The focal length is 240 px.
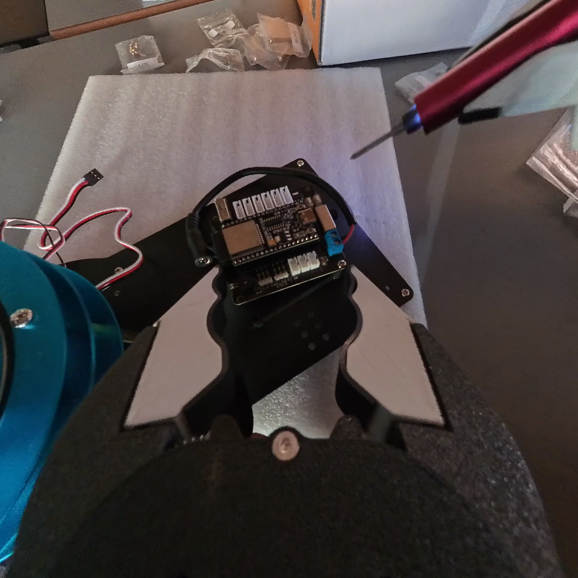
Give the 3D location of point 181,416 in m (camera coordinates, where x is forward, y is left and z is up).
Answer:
(0.061, 0.027, -0.032)

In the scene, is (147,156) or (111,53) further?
(111,53)

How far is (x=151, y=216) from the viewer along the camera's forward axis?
183 mm

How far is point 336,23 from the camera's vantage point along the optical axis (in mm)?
208

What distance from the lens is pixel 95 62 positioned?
250 mm

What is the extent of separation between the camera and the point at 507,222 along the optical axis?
178 mm

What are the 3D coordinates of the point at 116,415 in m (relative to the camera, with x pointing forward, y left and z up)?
(0.061, 0.043, -0.032)

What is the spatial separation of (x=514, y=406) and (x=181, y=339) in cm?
18.4

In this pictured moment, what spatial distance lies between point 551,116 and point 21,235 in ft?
1.455

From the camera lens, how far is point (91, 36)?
0.865 ft

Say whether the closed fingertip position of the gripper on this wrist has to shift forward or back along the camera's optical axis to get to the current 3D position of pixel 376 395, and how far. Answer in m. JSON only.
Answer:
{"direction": "back", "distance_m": 0.087}

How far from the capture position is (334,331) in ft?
0.477

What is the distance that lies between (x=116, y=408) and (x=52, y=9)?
47.9 cm

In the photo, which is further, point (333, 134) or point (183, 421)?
point (333, 134)

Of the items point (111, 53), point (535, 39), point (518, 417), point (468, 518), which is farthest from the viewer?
point (111, 53)

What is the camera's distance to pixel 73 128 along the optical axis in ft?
0.704

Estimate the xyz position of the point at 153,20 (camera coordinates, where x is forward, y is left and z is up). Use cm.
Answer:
(27.0, 15.1, 29.9)

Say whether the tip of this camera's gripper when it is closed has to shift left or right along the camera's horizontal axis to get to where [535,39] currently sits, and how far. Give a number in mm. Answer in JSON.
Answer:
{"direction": "right", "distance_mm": 95}

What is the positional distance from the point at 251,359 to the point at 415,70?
30.3 cm

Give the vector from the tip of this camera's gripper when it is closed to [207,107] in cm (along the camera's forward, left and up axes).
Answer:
(6.6, 7.3, 14.9)

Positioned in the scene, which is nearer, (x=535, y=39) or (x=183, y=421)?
(x=183, y=421)

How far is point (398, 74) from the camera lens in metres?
0.231

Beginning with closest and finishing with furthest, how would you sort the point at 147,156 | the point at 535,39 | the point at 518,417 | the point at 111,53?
the point at 535,39, the point at 518,417, the point at 147,156, the point at 111,53

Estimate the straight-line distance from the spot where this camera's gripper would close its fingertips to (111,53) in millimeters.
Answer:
314

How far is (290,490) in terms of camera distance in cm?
4.5

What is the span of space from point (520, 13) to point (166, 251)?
210mm

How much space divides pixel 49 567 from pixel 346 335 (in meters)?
0.129
